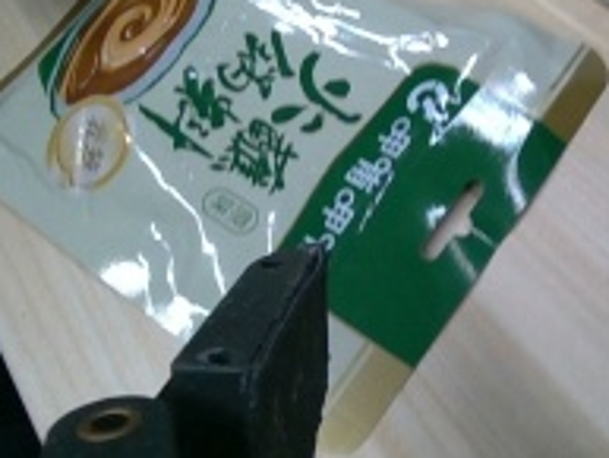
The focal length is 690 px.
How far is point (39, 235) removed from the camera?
0.724ft

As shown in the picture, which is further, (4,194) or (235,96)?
(4,194)

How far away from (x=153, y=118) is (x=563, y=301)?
12.9 centimetres

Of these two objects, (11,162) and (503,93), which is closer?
(503,93)

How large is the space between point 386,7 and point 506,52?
0.04 m

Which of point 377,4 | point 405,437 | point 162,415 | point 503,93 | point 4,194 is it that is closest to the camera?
point 162,415

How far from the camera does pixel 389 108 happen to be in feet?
0.62

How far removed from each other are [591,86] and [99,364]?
152mm

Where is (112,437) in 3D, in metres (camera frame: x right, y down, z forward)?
(-0.017, 0.019, 0.068)

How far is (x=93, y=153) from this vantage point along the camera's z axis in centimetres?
21.7

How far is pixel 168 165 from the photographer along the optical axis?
0.21 m

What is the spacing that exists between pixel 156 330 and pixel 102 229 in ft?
0.12

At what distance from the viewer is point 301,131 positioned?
19.7 cm

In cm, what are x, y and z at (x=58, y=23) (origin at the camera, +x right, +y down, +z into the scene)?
(-8.3, -7.1, 26.0)

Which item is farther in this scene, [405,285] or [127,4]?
[127,4]

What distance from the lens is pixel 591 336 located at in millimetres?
151

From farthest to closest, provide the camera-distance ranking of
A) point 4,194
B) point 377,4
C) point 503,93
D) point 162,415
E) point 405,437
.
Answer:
point 4,194
point 377,4
point 503,93
point 405,437
point 162,415

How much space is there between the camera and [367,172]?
182 mm

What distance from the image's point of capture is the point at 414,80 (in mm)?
190

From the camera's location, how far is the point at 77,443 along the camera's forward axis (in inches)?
2.66

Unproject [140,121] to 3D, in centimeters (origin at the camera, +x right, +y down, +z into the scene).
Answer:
(-4.6, -3.1, 21.4)
